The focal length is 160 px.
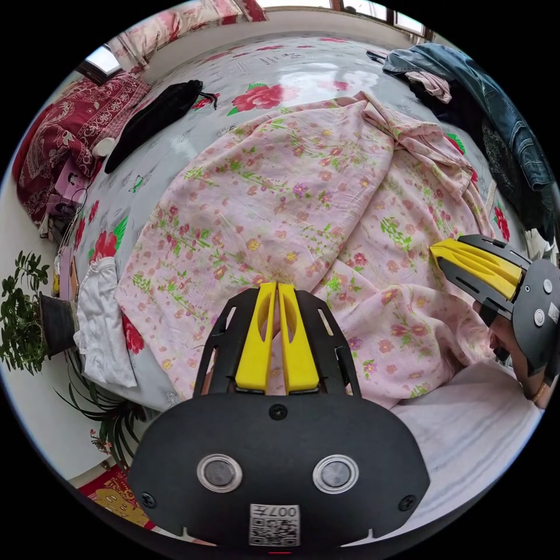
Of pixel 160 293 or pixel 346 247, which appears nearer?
pixel 346 247

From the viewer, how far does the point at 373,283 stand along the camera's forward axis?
0.168 meters

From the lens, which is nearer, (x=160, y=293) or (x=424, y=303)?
(x=424, y=303)

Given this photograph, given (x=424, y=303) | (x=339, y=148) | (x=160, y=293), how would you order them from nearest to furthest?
(x=424, y=303)
(x=339, y=148)
(x=160, y=293)

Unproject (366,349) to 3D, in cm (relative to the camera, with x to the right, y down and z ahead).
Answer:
(9.5, 7.3, 16.1)

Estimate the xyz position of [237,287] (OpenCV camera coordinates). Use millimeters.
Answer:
(-53, 3, 193)

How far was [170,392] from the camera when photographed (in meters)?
0.205

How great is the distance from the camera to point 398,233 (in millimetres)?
168

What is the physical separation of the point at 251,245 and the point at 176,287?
0.129 meters

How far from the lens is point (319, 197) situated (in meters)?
0.179

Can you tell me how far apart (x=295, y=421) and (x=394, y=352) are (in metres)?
0.169

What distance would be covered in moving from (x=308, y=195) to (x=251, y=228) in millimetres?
80

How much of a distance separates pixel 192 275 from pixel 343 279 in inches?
7.60

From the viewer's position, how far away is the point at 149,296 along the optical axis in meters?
0.214

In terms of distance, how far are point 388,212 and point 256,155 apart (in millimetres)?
196

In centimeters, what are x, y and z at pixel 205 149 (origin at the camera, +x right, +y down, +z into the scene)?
(-13.3, -23.9, 21.0)

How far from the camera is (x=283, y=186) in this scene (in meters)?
0.187

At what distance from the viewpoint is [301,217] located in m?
0.184

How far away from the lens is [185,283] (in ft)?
0.683

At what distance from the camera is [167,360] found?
183mm

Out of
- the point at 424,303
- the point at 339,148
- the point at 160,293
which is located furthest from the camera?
the point at 160,293

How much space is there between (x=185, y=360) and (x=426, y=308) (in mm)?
314

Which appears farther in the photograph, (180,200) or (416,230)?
(180,200)
